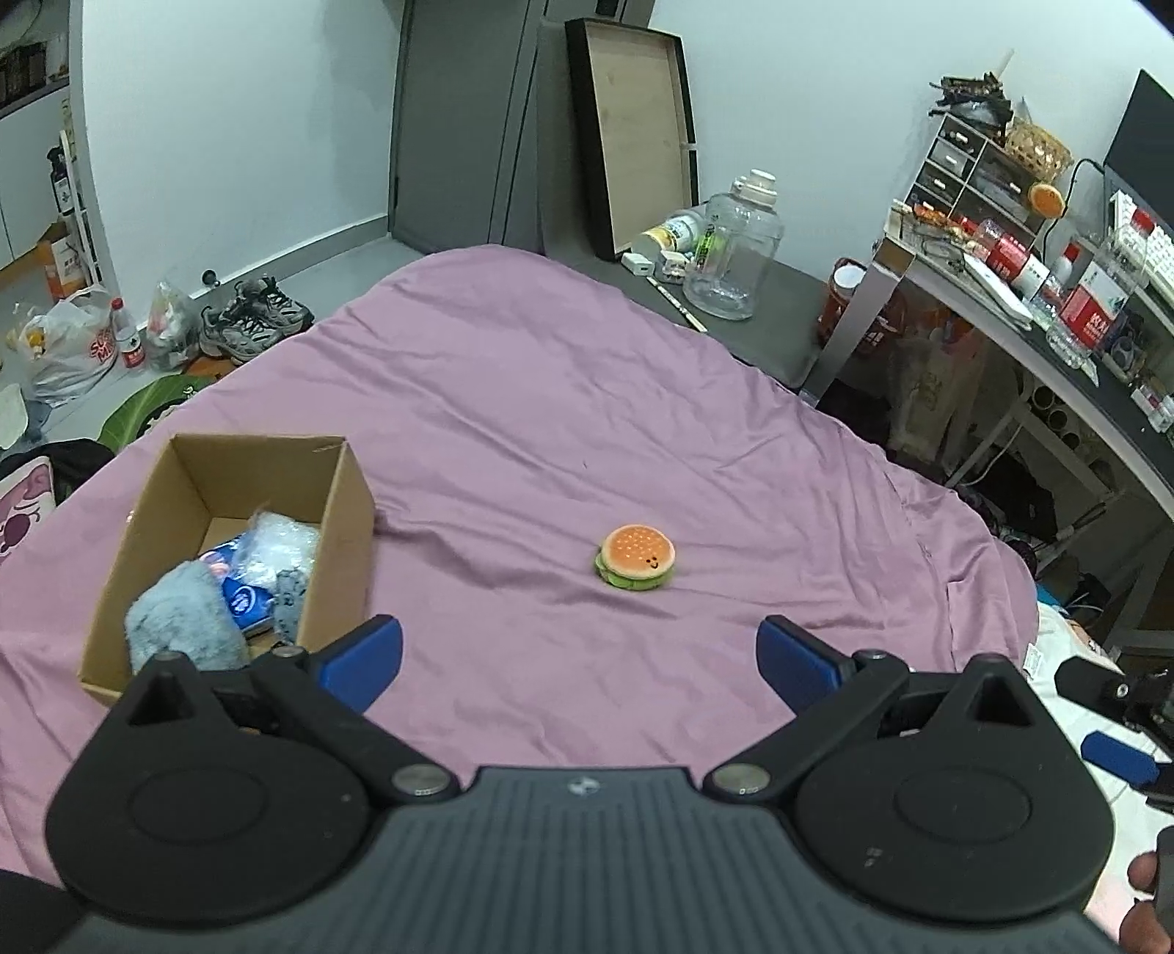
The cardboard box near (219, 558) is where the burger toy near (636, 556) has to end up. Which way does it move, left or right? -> Left
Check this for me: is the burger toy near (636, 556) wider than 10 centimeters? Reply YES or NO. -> NO
